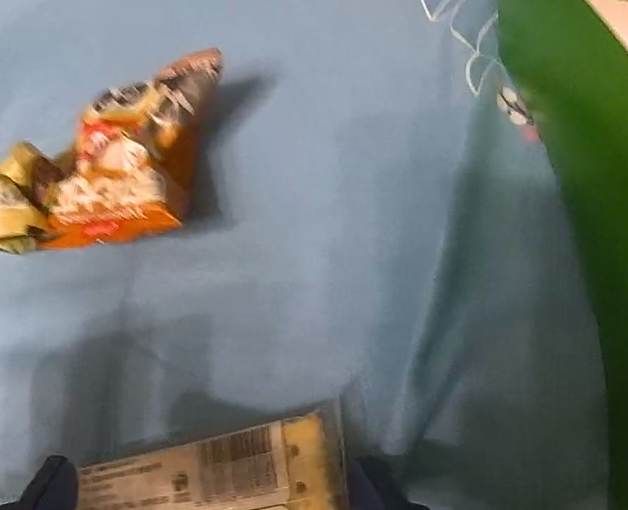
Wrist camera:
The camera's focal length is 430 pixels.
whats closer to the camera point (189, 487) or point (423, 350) point (189, 487)
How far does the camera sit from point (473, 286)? about 5.1 inches
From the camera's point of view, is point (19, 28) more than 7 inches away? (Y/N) Y
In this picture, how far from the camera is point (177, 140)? about 6.1 inches
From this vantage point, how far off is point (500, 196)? about 5.5 inches
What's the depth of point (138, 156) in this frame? about 5.7 inches
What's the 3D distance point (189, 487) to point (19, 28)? about 20.3 inches
